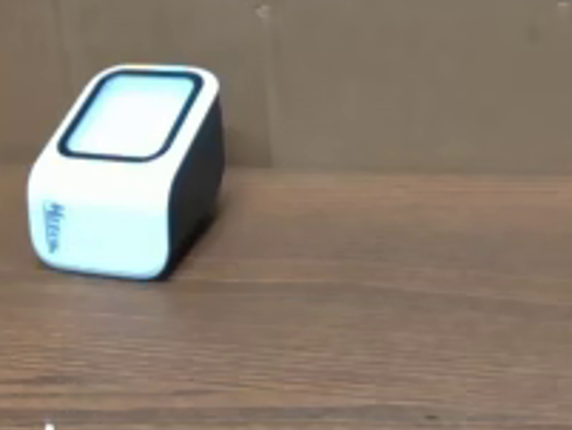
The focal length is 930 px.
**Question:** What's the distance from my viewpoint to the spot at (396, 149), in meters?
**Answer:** 0.643

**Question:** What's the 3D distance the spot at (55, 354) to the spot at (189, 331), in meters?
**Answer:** 0.068

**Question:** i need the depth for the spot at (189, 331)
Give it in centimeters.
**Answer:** 47.8

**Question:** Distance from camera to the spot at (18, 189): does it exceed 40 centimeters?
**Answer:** Yes.

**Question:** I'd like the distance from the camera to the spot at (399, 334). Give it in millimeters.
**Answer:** 463

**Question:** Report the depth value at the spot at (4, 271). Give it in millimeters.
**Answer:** 549

